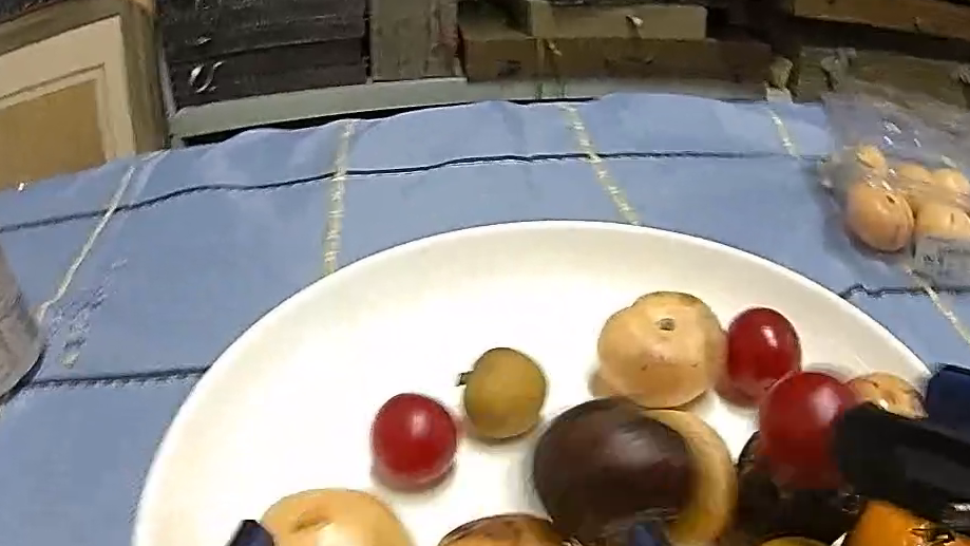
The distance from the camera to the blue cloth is 0.326 metres.
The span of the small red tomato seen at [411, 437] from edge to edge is 0.026 metres.
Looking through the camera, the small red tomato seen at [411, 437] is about 0.188 metres away.
